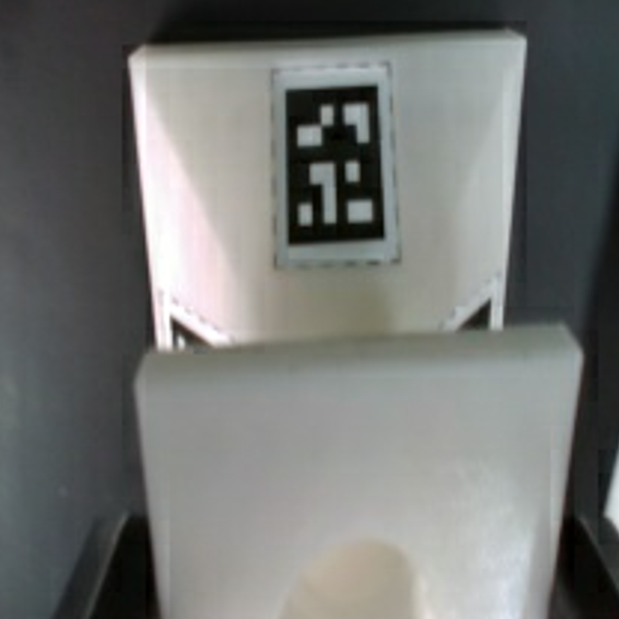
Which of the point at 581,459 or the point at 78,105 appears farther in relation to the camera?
the point at 581,459

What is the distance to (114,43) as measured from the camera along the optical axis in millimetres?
111

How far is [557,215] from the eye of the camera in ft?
0.406

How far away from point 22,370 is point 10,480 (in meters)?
0.022

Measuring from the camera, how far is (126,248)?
0.402 ft

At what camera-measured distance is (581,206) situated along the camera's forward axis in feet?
0.405

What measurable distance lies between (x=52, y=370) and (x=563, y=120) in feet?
0.458

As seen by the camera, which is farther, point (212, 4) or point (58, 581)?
point (58, 581)

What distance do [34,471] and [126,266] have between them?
0.047 meters

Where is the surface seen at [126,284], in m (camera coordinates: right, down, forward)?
(-0.048, -0.004, 0.125)

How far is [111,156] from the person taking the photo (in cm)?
11.7

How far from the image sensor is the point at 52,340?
0.418ft

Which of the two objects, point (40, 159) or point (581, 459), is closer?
point (40, 159)

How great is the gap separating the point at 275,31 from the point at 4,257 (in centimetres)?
7.6

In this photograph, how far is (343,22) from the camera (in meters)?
0.111

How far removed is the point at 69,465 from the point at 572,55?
0.148 metres

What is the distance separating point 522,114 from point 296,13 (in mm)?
58

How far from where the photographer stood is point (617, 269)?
12.8 centimetres

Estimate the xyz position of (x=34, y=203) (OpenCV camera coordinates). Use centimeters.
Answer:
(-6.9, -1.5, 11.9)

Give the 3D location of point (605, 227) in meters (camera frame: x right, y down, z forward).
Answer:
(0.079, -0.012, 0.125)

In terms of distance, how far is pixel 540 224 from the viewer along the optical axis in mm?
124
